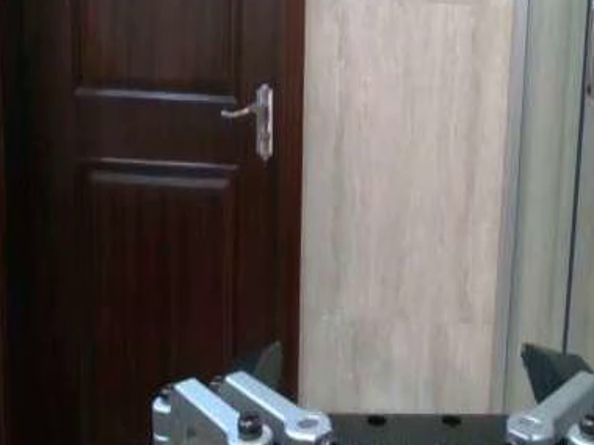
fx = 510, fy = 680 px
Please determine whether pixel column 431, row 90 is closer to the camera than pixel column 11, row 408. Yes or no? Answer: Yes
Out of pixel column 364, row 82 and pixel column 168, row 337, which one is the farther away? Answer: Pixel column 168, row 337
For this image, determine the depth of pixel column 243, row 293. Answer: 140 cm
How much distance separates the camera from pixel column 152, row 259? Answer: 143 cm
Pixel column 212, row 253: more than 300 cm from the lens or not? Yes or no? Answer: No
